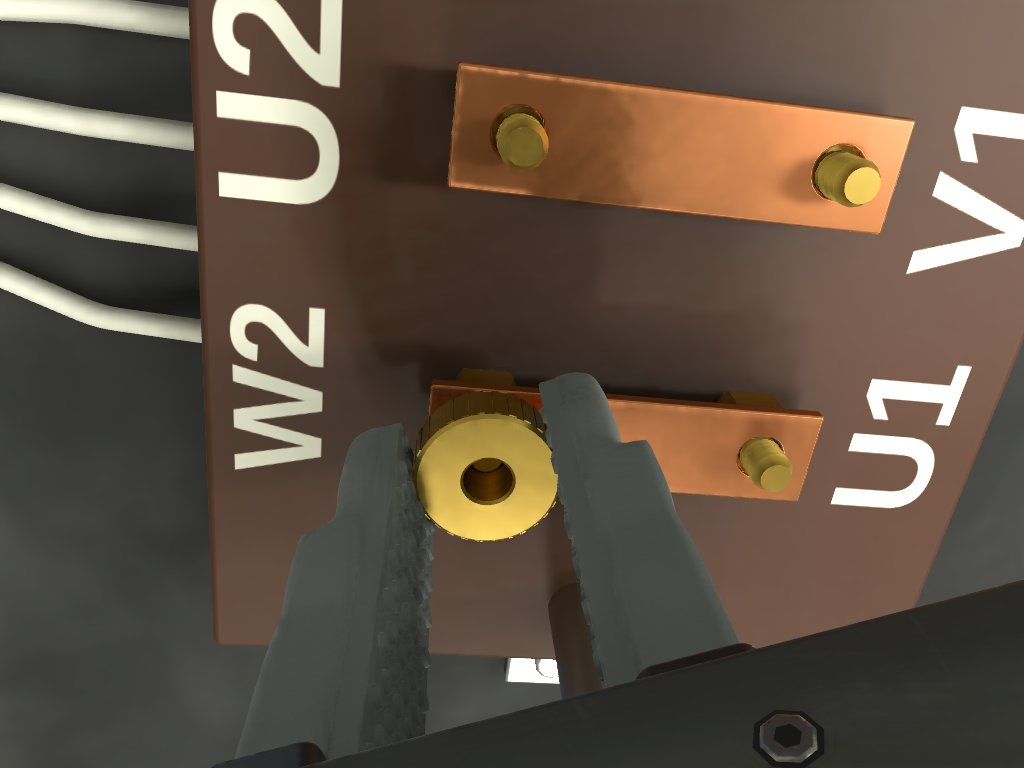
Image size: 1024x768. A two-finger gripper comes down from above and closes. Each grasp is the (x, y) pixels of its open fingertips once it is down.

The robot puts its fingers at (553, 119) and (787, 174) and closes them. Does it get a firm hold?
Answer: No

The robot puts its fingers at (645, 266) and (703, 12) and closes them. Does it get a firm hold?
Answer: Yes

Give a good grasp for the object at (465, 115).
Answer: [[646, 262], [696, 12]]

